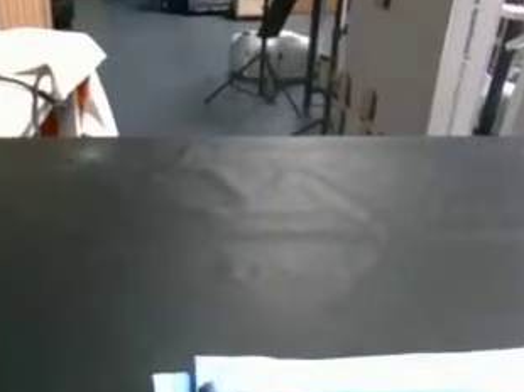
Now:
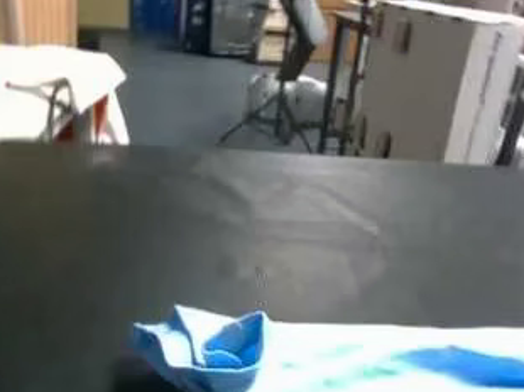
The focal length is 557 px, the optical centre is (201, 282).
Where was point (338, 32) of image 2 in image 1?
out of view
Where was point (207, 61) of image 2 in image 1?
[185, 20]
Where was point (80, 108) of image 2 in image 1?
[63, 95]
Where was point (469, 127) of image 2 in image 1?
[454, 83]
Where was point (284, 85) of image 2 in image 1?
[266, 42]
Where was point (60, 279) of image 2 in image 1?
[62, 291]
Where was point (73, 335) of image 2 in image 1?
[81, 350]
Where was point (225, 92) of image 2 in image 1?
[206, 52]
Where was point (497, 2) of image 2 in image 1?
out of view
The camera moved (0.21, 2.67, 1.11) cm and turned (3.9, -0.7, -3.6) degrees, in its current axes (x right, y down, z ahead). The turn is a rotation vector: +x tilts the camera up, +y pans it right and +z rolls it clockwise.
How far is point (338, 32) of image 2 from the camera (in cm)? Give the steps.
Match in image 1: out of view, so can't triangulate
Depth by eye ≈ 293.7 cm
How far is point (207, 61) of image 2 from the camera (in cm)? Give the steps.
Match in image 1: (185, 20)
Lens distortion: small
Without the rotation = (185, 20) rotated by (-3.9, 0.7, 3.6) degrees = (207, 65)
Parallax in y = 65 − 61 = 4 px, too small to triangulate
Depth by eye ≈ 566.3 cm
